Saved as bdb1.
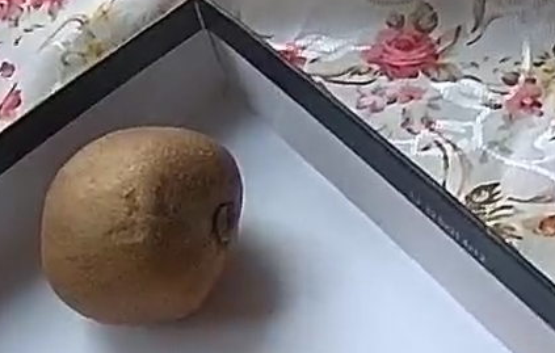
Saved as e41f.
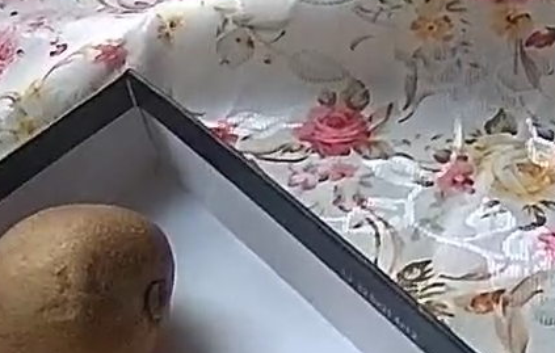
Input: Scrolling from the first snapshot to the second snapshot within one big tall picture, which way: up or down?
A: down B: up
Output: B
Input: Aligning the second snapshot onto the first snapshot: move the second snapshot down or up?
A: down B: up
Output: B
